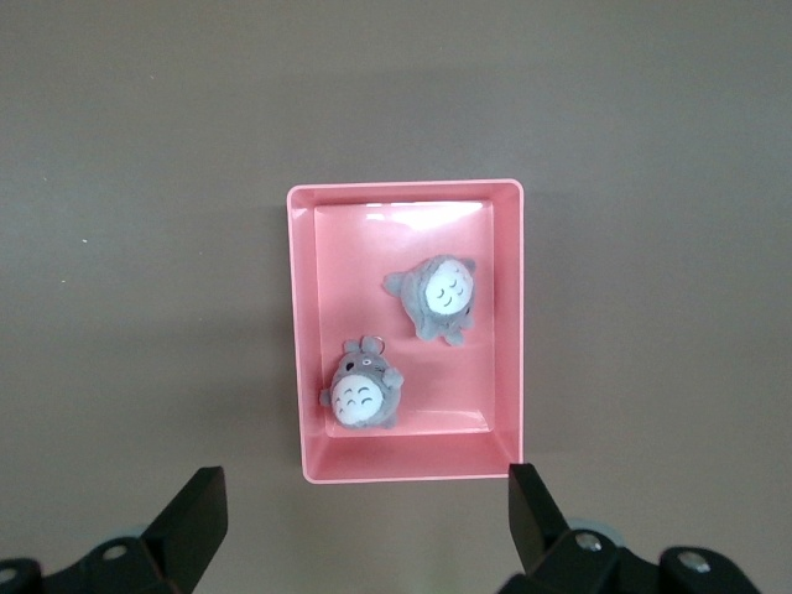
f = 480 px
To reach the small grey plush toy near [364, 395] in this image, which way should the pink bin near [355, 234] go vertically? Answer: Down
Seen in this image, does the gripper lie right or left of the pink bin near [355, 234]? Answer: Right
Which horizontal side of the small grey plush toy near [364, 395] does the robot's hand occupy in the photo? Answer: Right
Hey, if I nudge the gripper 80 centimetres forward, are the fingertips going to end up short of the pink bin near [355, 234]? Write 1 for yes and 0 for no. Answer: 0
